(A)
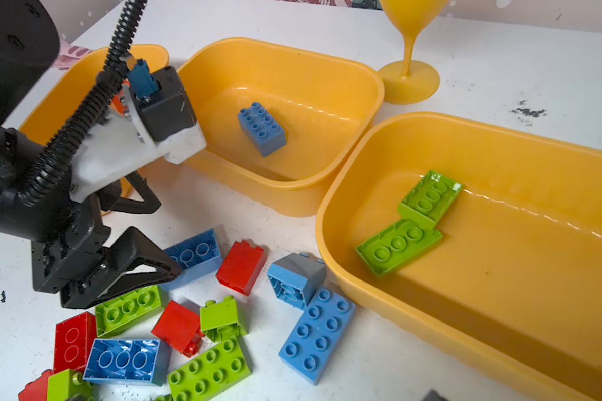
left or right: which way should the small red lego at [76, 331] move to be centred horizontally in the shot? right
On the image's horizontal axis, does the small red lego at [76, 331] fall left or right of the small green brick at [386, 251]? left
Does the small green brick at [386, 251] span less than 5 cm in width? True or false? true
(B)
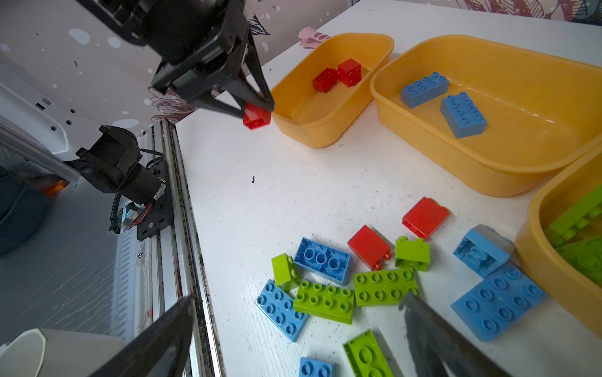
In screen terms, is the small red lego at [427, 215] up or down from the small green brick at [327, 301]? up
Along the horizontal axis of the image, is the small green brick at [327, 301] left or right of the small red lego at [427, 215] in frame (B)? left
